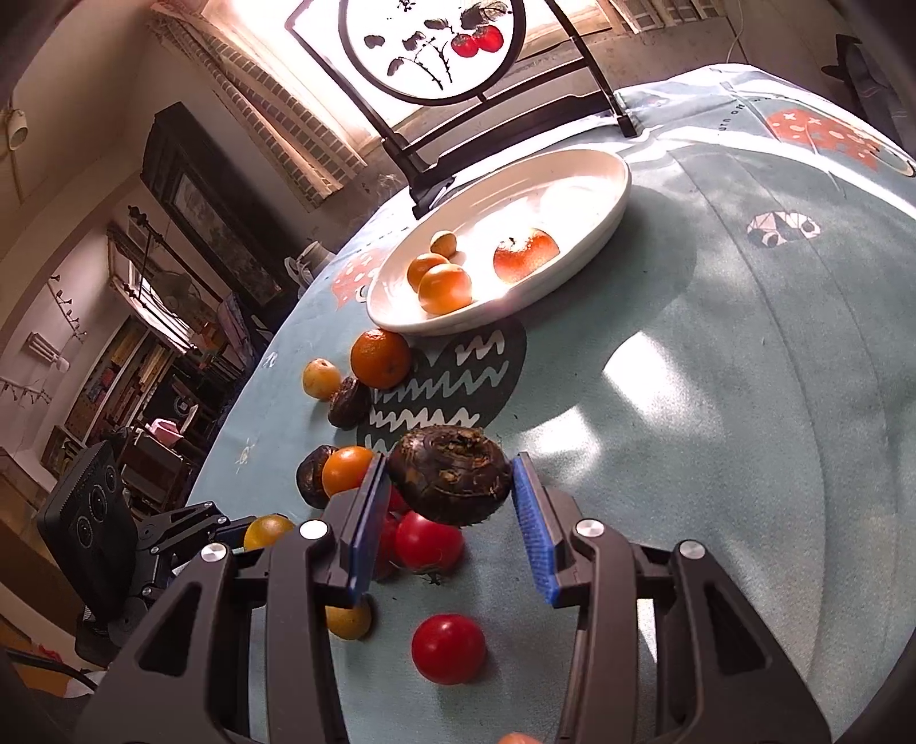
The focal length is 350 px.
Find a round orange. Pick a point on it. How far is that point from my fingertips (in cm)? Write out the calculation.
Where the fingertips would meet: pixel (457, 470), depth ≈ 12.9 cm
Round orange: pixel (379, 355), depth ≈ 24.8 cm
Forward = object depth − fingertip depth = 24.8 − 12.9 = 11.9 cm
Right of the fingertips ≈ -5.4 cm
Down from the fingertips ≈ -5.0 cm
Total distance = √(forward² + right² + down²) = √(11.9² + (-5.4)² + (-5.0)²) = 14.0 cm
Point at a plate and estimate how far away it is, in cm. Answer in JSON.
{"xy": [573, 192], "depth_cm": 28.2}
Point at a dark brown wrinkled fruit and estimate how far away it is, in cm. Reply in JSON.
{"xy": [450, 474], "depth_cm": 11.3}
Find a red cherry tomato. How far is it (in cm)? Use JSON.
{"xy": [450, 644], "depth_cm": 9.9}
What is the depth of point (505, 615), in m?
0.12
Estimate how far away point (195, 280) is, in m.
1.80
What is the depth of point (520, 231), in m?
0.21
